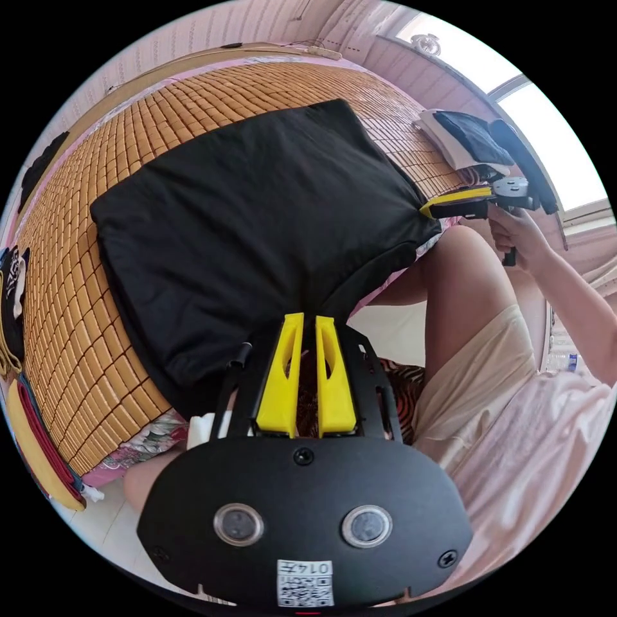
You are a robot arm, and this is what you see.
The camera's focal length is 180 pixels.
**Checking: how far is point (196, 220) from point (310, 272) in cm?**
Roughly 16.8 centimetres.

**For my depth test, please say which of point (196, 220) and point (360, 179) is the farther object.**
Point (360, 179).

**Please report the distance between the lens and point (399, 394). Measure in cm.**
Roughly 31.9 centimetres.

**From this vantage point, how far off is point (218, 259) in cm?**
Roughly 19.7 centimetres.

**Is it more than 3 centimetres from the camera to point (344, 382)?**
Yep.

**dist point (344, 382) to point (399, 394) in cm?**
Roughly 32.1 centimetres.

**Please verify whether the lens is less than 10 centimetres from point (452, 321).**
Nope.

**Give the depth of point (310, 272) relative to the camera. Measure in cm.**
Roughly 22.6 centimetres.

